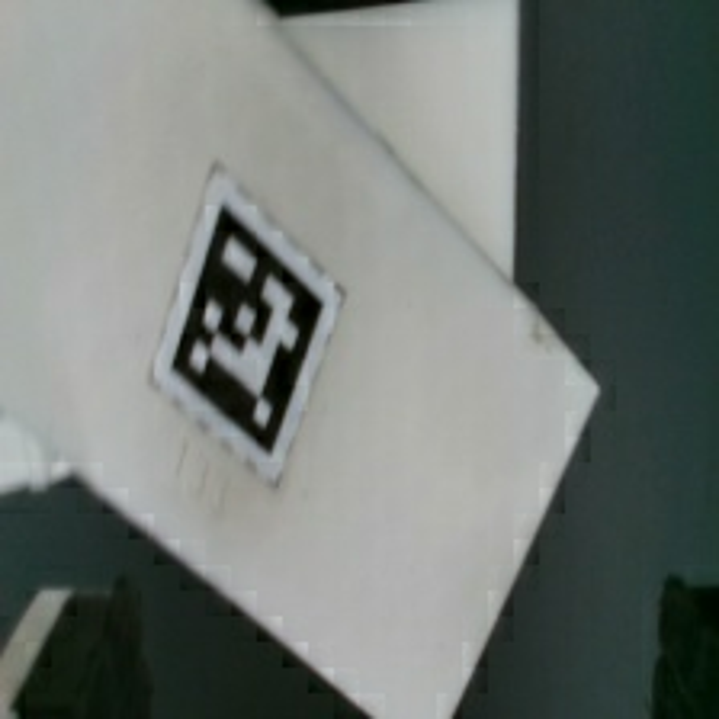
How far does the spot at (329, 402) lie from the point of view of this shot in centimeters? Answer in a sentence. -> The spot at (329, 402) sits about 9.3 cm away.
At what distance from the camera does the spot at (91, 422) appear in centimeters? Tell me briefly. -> Looks like 9.0 cm.
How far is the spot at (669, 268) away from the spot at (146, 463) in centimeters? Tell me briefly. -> Around 24.0 cm, point to point.
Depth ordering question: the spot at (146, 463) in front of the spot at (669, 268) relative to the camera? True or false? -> True
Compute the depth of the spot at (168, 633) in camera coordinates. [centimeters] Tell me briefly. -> 24.9 cm or so.
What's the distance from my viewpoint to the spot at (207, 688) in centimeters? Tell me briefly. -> 25.8 cm, roughly.
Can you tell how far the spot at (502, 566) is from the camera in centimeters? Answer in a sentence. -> That's 10.1 cm.
